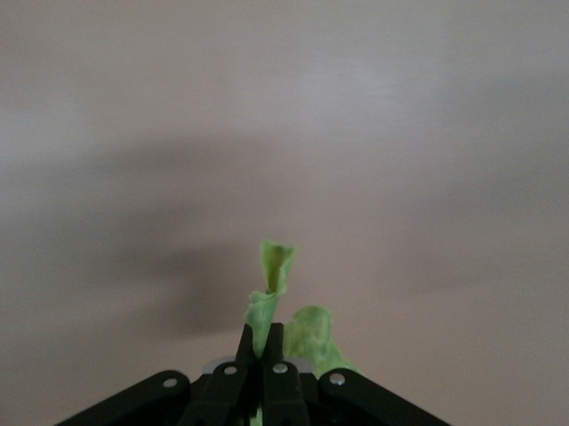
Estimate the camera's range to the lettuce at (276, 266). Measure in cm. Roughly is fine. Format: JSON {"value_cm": 20}
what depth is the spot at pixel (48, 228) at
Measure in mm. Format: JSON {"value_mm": 335}
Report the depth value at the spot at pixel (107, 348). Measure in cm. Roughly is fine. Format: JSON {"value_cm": 37}
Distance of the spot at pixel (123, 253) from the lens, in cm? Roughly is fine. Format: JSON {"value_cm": 35}
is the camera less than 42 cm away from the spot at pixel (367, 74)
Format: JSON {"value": true}
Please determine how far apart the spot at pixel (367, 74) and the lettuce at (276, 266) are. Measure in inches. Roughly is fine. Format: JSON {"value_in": 9}
